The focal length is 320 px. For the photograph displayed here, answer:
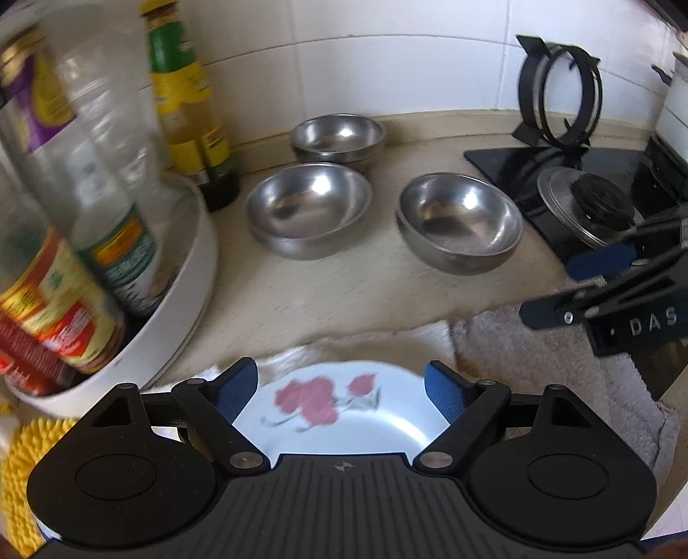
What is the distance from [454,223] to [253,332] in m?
0.198

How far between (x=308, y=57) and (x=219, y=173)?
0.175 metres

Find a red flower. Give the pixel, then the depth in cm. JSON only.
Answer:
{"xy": [316, 405], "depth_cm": 18.7}

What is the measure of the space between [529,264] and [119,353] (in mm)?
352

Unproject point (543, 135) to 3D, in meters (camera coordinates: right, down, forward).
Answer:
(0.323, -0.245, 0.397)

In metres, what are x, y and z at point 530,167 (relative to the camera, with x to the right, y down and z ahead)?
(0.264, -0.169, 0.373)

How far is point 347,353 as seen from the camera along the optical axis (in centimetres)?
22.7

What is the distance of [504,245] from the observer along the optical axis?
24.3cm

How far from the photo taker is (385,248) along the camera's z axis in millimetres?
295

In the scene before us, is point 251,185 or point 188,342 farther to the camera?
point 251,185

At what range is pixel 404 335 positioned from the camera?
23.3cm

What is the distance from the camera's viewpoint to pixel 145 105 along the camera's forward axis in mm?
274

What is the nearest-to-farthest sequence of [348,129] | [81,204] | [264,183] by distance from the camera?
[81,204]
[264,183]
[348,129]

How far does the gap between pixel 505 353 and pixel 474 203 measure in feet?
0.463

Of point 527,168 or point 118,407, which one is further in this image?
point 527,168

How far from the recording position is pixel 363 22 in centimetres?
28.6

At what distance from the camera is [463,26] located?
1.005 ft

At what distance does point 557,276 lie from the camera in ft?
0.856

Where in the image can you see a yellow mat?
[26, 473]
